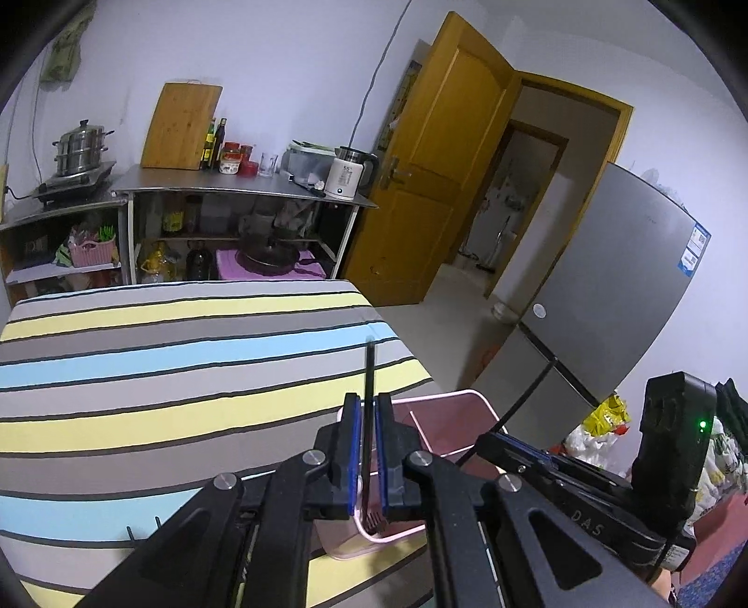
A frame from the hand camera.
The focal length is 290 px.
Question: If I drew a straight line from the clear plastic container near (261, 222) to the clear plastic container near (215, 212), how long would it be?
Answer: 10.0 inches.

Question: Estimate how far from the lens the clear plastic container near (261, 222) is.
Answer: 53.4 inches.

